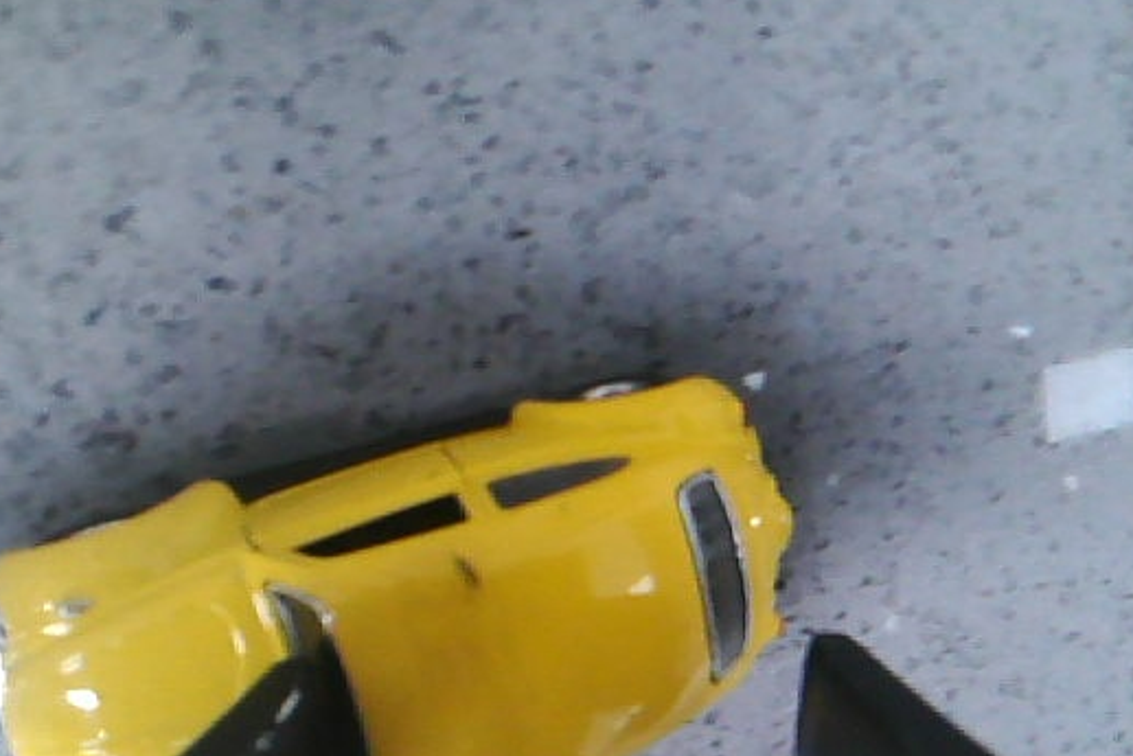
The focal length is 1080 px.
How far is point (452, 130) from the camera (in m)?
0.149
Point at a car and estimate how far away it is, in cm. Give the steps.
Position in the image: (524, 597)
Endpoints: (8, 731), (789, 537)
Size in the image = √((789 − 8)² + (731 − 537)²) = 805 px
Real size ≈ 9.2 cm
Distance from the camera = focal length × real size ÷ size in the image = 1080 × 9.2 ÷ 805 = 12.3 cm
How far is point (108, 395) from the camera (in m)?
0.141
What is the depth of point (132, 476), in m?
0.143
